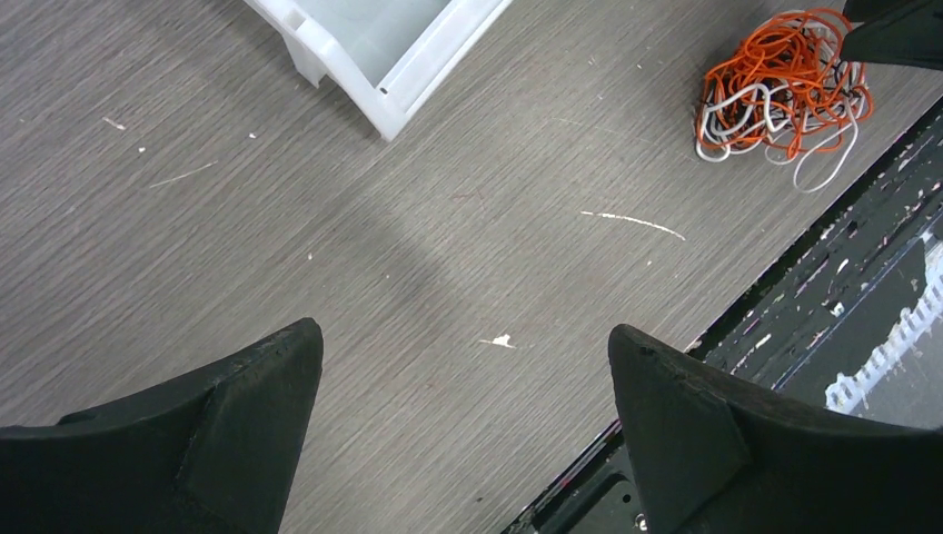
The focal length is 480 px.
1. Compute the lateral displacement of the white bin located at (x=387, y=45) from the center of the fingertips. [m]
0.045 metres left.
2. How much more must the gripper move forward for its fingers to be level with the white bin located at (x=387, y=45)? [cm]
19.1 centimetres.
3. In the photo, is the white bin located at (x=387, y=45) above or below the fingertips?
Above.
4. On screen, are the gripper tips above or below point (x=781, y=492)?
Above.
